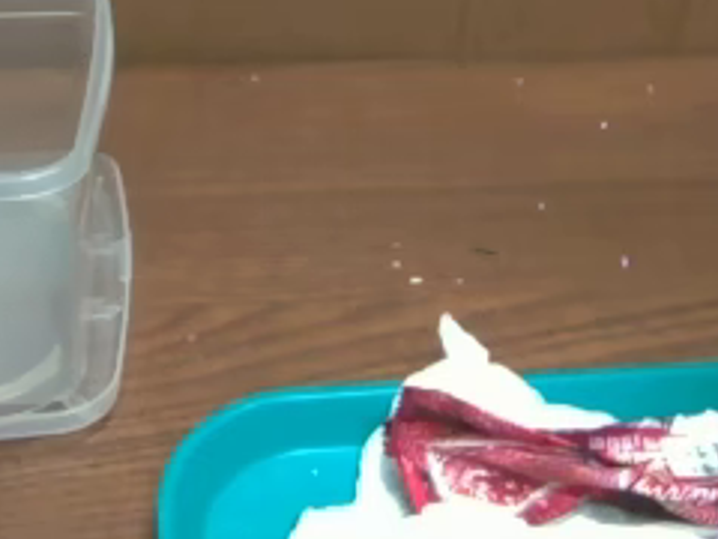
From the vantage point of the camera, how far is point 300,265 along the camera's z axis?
0.431 m

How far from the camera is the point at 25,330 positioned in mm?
316

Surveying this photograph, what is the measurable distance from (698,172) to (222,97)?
26.6 centimetres

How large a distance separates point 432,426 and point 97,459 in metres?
0.112

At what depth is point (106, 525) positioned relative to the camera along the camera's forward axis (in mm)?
304

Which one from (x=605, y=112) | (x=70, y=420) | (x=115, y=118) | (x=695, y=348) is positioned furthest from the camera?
(x=605, y=112)

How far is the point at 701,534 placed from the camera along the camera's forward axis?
0.286 m

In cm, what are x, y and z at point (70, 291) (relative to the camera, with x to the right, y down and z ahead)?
(-9.5, 0.7, 31.3)

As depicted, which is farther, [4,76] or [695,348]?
[4,76]

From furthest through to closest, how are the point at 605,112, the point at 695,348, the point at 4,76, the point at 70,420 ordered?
1. the point at 605,112
2. the point at 4,76
3. the point at 695,348
4. the point at 70,420

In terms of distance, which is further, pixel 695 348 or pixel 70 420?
pixel 695 348

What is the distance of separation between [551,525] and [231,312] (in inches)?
6.48

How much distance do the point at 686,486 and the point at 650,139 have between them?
30.1cm

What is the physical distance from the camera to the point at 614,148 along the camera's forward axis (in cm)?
54.1

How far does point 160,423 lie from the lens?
13.52 inches

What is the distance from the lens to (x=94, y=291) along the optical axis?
0.395 metres

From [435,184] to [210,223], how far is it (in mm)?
118

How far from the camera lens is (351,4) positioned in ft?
1.971

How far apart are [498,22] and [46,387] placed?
0.404 metres

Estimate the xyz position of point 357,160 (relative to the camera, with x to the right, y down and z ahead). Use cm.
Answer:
(-0.2, -5.8, 51.4)

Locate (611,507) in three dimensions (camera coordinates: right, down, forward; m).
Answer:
(0.072, 0.068, 0.294)

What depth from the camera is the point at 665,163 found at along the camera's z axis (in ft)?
1.742
